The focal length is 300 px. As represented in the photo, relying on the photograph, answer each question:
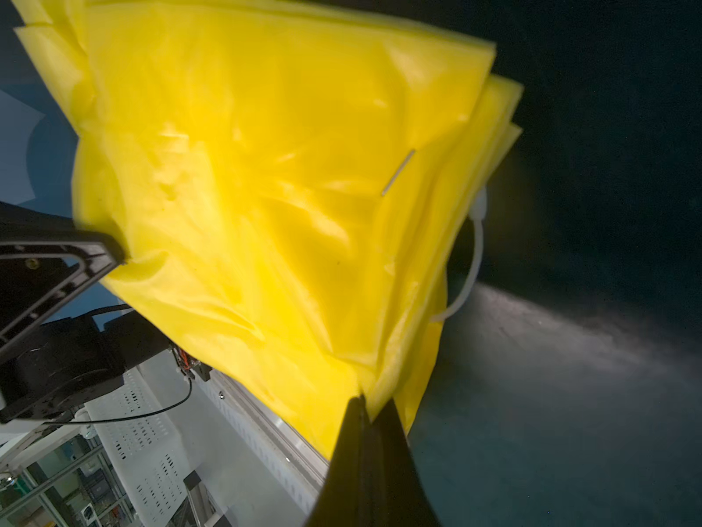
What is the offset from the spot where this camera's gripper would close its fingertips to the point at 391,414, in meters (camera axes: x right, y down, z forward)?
(0.009, -0.009, -0.012)

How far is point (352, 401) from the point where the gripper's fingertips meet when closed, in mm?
11

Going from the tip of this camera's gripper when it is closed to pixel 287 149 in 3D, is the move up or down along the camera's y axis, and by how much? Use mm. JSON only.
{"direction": "up", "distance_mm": 76}

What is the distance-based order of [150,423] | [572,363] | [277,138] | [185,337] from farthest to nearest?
[150,423] > [185,337] > [572,363] > [277,138]

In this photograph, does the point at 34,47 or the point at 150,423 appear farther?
the point at 150,423

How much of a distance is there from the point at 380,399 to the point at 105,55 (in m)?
0.134

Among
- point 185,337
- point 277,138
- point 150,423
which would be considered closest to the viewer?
point 277,138

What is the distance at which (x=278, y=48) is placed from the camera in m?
0.070

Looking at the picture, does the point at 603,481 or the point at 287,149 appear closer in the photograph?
the point at 287,149

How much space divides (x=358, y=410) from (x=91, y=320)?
40.6cm

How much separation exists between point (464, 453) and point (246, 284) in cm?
13.6

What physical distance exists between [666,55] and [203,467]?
76.3 cm

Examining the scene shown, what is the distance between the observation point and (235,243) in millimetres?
99

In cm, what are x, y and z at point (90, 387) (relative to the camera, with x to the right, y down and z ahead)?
(-28.9, 12.8, 33.5)

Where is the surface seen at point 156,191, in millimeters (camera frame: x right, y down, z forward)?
(-71, -25, 108)

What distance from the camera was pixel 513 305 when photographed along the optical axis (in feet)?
0.375

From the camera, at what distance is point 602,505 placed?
11.8cm

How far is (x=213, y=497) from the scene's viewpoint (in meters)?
0.634

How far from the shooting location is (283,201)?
3.24 inches

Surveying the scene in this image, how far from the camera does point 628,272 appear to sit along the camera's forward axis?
89 millimetres

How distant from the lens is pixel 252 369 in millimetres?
127

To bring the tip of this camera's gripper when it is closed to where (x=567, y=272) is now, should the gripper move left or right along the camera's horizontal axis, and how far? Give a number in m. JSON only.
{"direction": "right", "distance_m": 0.071}

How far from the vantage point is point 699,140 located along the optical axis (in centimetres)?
7.1

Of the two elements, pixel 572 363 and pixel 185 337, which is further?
pixel 185 337

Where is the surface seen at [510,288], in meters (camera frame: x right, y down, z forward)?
(0.061, 0.009, 0.112)

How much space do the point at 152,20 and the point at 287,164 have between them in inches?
2.21

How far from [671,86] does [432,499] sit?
0.207 metres
